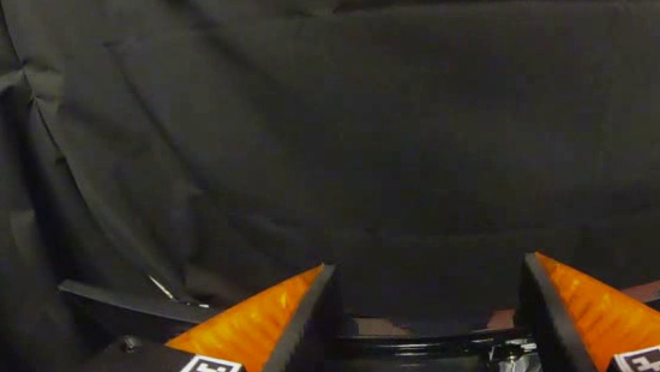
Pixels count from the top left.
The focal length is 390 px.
(1) Camera-wise, the spot at <589, 75> or the spot at <220, 189>, which is closer?
Solution: The spot at <589, 75>.
(2) Estimate how far the spot at <234, 3> lies from the spot at <261, 29> in the physical scene. Use inches. A rough figure will do.
Solution: Approx. 2 inches.
(3) Depth of the spot at <325, 256> from the viewer in inches? A rough figure will do.
Solution: Approx. 27 inches.
(4) Depth to the spot at <630, 229>, please. Use inches. A rough figure will do.
Solution: Approx. 20 inches.
(5) How far into the scene is the spot at <234, 3>, counting from the camera in inches? A rough figure will do.
Solution: Approx. 16 inches.
